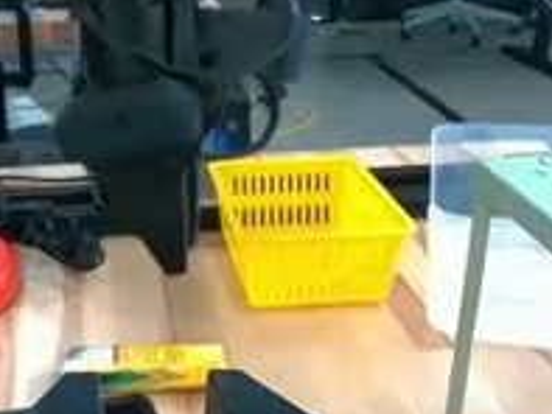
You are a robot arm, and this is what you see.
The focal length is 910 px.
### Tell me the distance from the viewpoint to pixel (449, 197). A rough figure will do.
657 millimeters

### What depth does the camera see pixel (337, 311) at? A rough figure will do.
613 millimeters

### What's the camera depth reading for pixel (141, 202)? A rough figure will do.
447 millimeters

